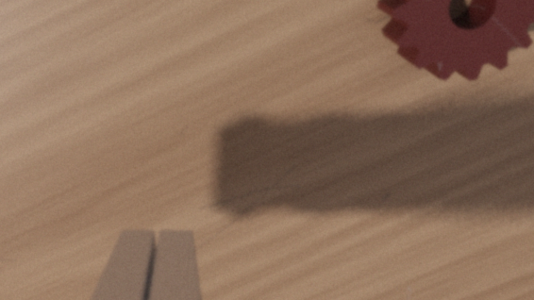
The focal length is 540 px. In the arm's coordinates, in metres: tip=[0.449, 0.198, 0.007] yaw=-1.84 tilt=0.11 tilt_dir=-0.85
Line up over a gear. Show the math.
Gear: pixel (488, 8)
Going straight down, the gripper lands at: (165, 184)
Offset right in the picture ≈ 0.057 m
Offset up in the picture ≈ 0.037 m
Picture right, in the arm's axes = (cos(yaw), sin(yaw)) = (cos(-1.84), sin(-1.84)) = (-0.266, -0.964)
Picture up, in the arm's axes = (-sin(yaw), cos(yaw)) = (0.964, -0.266)
Move = offset right × picture right + offset up × picture up = 0.057 × (-0.266, -0.964) + 0.037 × (0.964, -0.266) = (0.021, -0.065) m
Target = tip + move = (0.449, 0.198) + (0.021, -0.065) = (0.470, 0.133) m
Distance to move = √(0.021² + (-0.065)²) = 0.068 m
Lined up to begin with (within 0.02 m)? 0.068 ≥ 0.02, so no
